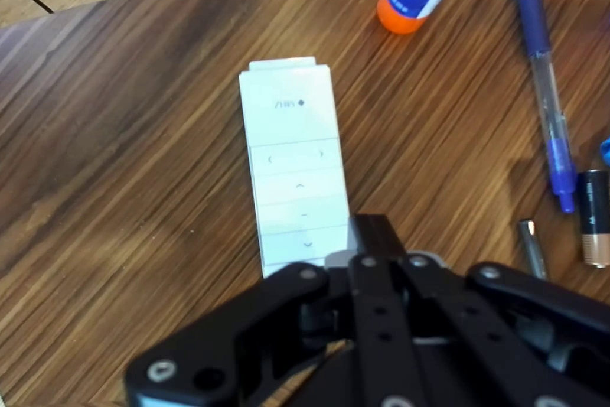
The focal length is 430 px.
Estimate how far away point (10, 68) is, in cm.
21.0
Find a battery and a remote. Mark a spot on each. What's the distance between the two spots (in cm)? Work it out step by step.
Battery: pixel (596, 218), depth: about 21.6 cm
Remote: pixel (297, 176), depth: about 20.2 cm
Offset in the image plane: about 15.1 cm
Depth offset = 21.6 - 20.2 = 1.4 cm
Distance = sqrt(offset in the image plane^2 + depth offset^2) = sqrt(15.1^2 + 1.4^2) = 15.2 cm
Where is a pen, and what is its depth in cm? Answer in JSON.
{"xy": [548, 93], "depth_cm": 22.6}
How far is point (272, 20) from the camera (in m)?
0.23
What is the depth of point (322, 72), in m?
0.21
